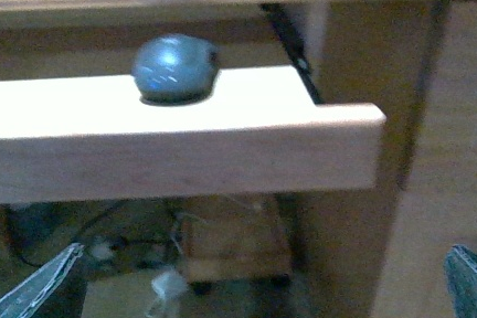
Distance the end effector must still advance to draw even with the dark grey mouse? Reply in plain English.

212 millimeters more.

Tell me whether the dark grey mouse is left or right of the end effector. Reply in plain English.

Left for the dark grey mouse.

